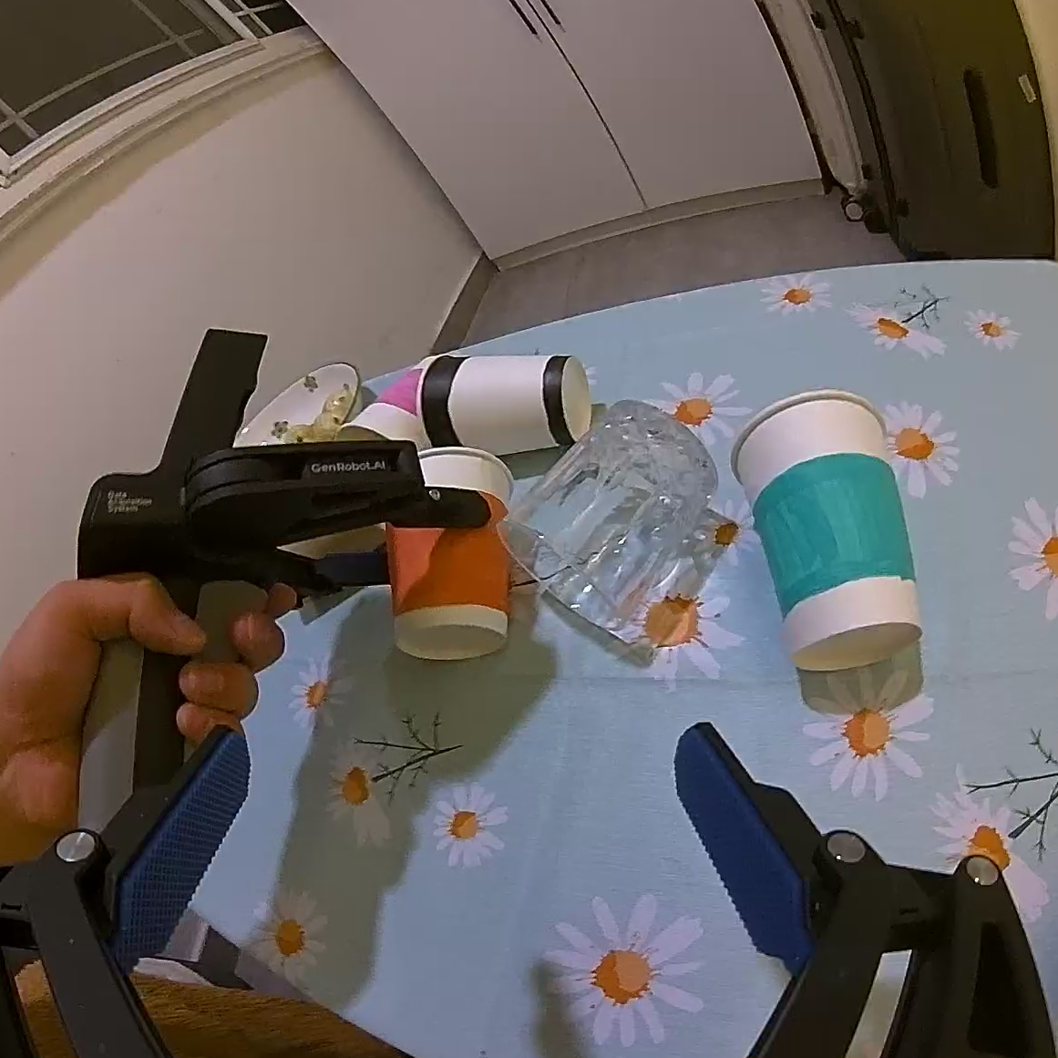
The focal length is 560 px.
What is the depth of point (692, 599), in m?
0.245
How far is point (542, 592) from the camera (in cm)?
29.5
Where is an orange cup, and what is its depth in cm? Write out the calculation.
Pixel: (446, 574)
Edges: (388, 552), (508, 554)
Size in the image = √((508 − 388)² + (554 − 552)²) = 120 px
Real size ≈ 5.9 cm
Distance = focal length × real size ÷ size in the image = 560 × 5.9 ÷ 120 = 27.5 cm
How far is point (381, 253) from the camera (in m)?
1.166
